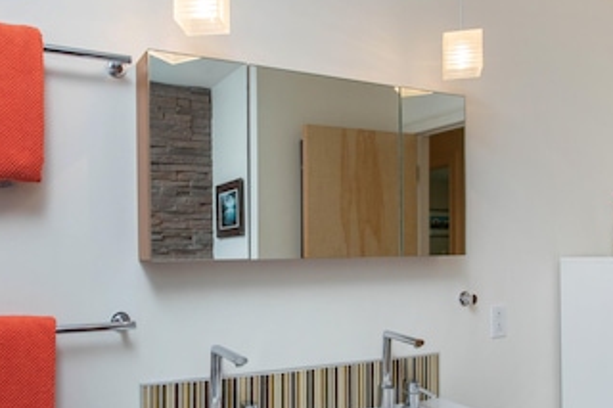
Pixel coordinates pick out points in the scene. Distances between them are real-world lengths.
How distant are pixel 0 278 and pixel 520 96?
183cm

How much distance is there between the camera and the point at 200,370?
1505mm

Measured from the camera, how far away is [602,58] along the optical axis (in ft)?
8.02

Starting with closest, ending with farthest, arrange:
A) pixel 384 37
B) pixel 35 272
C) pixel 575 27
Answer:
pixel 35 272 → pixel 384 37 → pixel 575 27

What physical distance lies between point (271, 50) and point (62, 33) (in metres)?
0.57

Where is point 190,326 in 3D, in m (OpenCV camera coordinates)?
(-0.31, 0.33, 1.51)

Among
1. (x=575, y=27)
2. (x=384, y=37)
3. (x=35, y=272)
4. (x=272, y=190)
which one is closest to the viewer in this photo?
(x=35, y=272)

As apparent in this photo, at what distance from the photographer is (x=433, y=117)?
191 centimetres

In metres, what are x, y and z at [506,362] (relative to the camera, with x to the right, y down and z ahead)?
(0.72, 0.58, 2.06)

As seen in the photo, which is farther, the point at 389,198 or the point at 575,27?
the point at 575,27

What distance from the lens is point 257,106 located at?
159cm

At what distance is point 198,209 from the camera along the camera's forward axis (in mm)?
1469

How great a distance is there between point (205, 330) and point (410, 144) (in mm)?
863

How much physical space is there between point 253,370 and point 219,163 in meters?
0.59

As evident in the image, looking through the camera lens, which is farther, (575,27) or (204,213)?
(575,27)

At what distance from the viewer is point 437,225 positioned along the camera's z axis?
1.88 meters

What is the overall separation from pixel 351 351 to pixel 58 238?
3.00 feet

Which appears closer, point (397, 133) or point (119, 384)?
point (119, 384)

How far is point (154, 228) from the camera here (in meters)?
1.41

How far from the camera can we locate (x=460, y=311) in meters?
1.98

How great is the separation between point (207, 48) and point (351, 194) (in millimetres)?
577

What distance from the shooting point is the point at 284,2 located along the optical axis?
1.73 m

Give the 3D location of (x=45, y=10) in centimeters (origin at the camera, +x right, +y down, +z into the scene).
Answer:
(-64, -46, 142)
